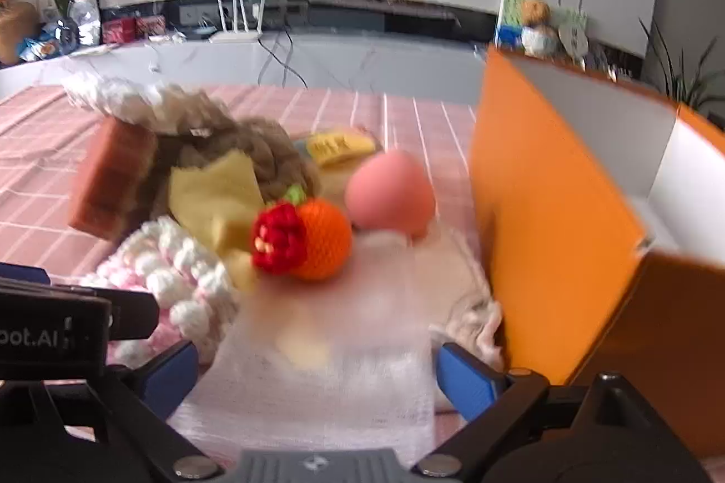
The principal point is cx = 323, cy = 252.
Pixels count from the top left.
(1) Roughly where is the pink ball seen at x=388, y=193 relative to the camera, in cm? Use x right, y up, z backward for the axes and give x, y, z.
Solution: 3.7, 2.9, -22.1
